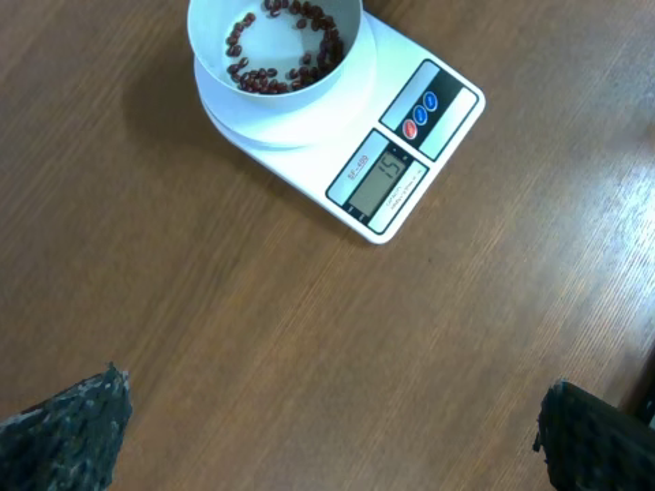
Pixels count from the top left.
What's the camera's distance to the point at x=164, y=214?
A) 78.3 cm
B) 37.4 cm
B
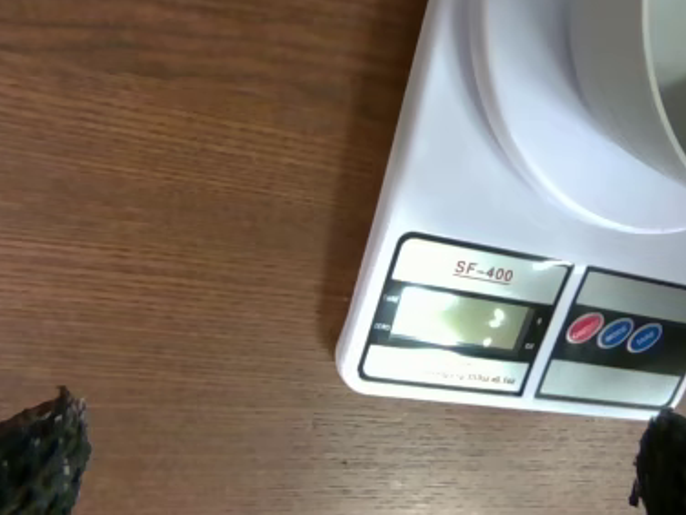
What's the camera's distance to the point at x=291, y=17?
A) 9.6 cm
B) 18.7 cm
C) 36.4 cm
B
